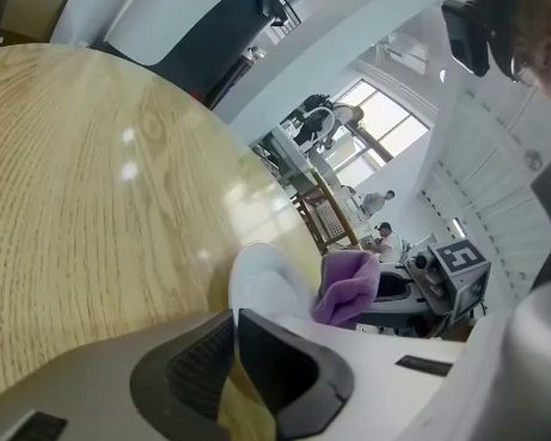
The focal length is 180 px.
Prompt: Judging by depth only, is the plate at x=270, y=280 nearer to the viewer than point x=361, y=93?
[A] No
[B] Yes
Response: B

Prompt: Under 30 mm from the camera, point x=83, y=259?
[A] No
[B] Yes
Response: A

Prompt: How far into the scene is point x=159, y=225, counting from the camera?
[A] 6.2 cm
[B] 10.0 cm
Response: B

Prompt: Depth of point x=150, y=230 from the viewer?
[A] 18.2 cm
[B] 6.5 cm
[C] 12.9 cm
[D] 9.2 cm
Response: D

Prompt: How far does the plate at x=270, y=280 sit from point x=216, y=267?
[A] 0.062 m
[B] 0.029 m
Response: A

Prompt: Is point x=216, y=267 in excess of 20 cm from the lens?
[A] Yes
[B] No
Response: B

